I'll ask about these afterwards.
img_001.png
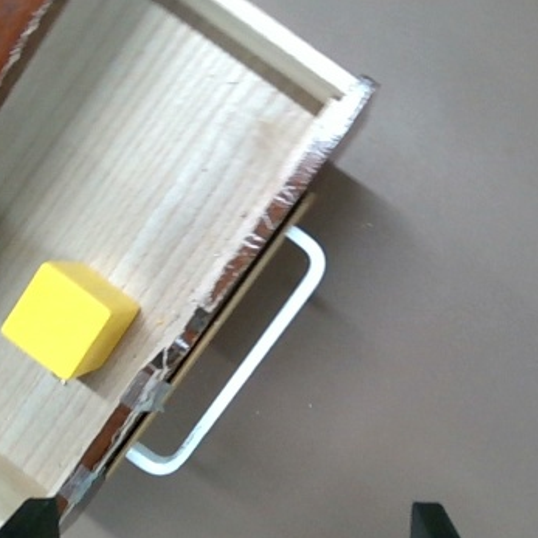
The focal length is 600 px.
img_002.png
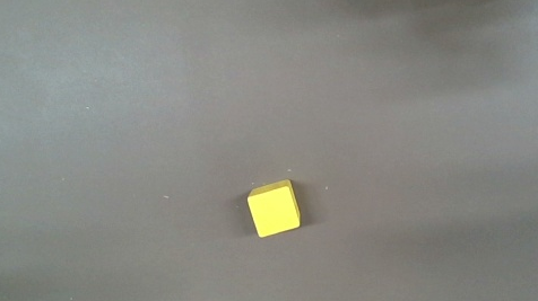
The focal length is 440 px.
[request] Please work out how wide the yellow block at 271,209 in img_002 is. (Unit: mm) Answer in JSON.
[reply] {"estimate_mm": 53}
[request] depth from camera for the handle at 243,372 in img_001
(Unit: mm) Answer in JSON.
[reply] {"estimate_mm": 341}
